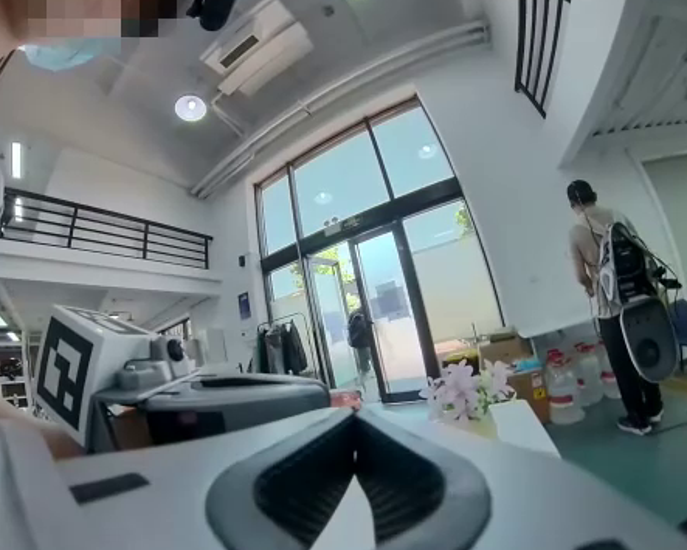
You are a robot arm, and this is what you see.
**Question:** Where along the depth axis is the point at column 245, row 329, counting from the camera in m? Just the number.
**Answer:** 3.91

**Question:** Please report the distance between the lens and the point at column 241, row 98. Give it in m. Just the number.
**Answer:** 3.47

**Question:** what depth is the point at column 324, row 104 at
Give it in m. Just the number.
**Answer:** 3.45

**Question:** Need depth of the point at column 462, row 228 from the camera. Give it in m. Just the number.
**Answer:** 2.80

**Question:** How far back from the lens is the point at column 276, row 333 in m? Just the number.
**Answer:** 3.31

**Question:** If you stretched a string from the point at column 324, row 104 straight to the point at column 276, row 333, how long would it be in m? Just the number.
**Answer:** 3.72

